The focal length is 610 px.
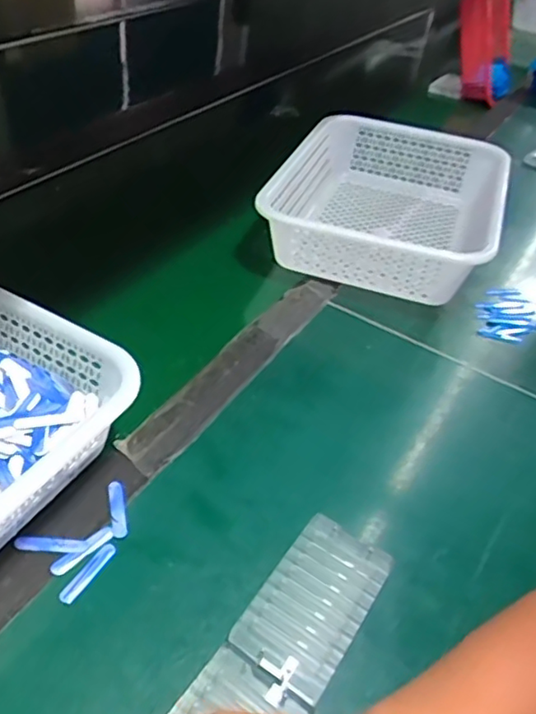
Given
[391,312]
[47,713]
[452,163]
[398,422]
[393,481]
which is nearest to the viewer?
[47,713]

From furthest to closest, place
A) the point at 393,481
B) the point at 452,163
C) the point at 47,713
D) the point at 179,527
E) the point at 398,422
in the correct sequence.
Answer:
1. the point at 452,163
2. the point at 398,422
3. the point at 393,481
4. the point at 179,527
5. the point at 47,713

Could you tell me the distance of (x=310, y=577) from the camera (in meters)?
0.421

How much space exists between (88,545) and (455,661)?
253mm

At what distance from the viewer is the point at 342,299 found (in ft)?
2.364

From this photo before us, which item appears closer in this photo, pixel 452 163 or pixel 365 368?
pixel 365 368

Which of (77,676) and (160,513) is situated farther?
(160,513)

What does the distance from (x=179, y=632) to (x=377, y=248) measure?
441mm

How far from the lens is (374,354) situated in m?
0.652

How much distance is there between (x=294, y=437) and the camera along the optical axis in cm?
54.6

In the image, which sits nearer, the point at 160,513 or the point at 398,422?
the point at 160,513

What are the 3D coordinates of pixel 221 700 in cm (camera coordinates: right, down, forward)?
(-2.8, 21.0, 36.0)

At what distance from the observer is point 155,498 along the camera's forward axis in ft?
1.529

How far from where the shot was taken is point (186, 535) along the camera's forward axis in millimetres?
445

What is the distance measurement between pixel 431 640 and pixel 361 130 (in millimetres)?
772

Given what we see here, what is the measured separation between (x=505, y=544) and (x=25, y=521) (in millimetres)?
376

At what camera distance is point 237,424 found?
0.542 m

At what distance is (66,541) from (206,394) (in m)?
0.187

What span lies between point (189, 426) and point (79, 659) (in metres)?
0.214

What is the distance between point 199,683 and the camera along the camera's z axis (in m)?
0.365

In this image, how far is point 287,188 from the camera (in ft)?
2.456

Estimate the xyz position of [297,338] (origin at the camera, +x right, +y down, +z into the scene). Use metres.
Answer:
(0.031, -0.019, 0.646)

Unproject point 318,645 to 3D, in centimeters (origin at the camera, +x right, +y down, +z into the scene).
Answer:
(3.3, 18.8, 38.9)
